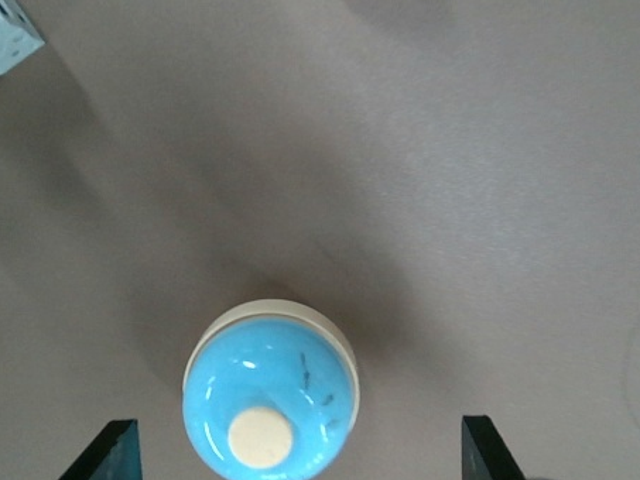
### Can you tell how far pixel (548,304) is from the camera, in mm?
~202mm

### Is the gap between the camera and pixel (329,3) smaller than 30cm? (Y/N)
Y

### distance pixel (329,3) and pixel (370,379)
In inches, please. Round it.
~5in

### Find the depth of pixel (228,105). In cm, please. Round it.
~19cm

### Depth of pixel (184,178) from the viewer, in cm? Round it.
~20cm

